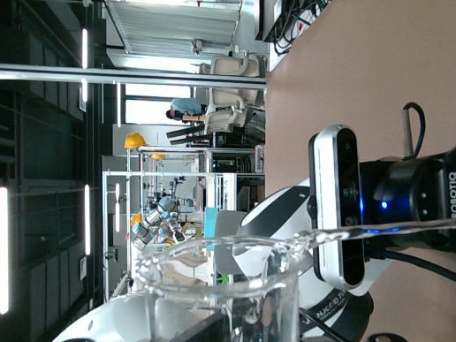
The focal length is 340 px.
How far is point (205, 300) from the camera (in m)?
0.09
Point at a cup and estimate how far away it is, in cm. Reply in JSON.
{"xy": [225, 330], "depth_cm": 9.4}
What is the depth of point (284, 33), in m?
1.02
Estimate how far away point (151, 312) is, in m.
0.10
